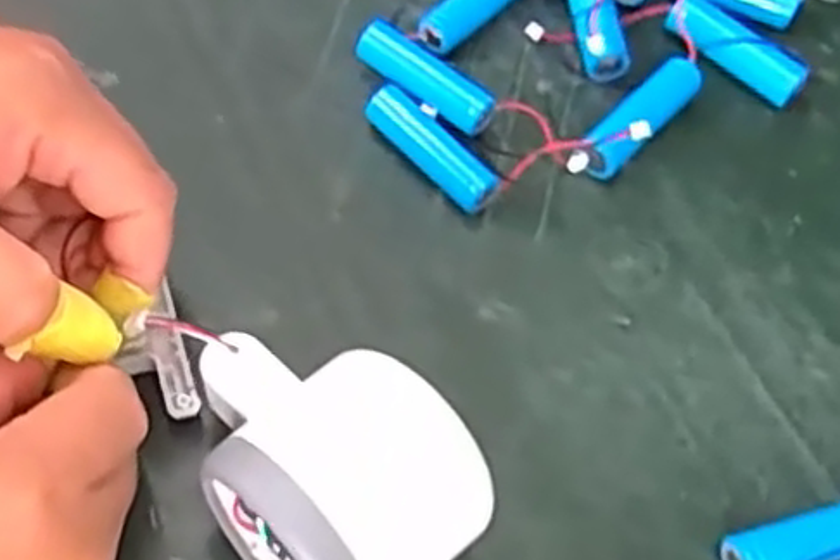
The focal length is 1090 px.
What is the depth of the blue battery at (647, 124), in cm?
35.9
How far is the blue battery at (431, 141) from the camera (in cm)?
35.4
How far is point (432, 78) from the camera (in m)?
0.355
